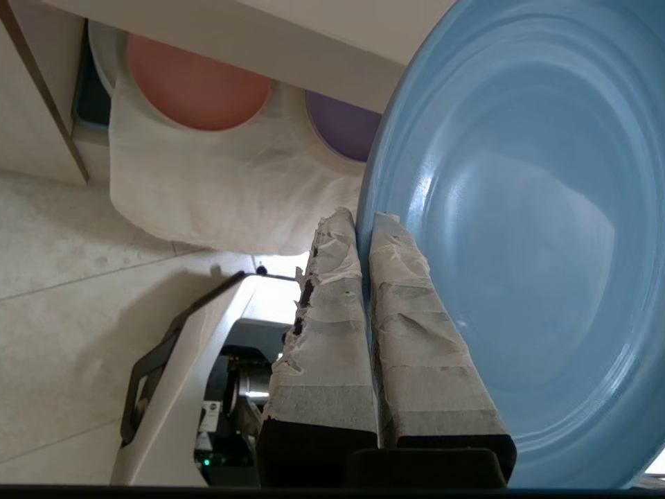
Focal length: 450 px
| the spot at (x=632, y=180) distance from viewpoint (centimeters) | 19.1 |
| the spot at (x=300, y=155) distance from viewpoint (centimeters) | 66.7 |
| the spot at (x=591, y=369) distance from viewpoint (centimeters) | 19.0 |
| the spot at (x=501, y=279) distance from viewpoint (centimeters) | 17.3 |
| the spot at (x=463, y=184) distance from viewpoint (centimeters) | 16.3 |
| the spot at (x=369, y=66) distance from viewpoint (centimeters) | 25.7 |
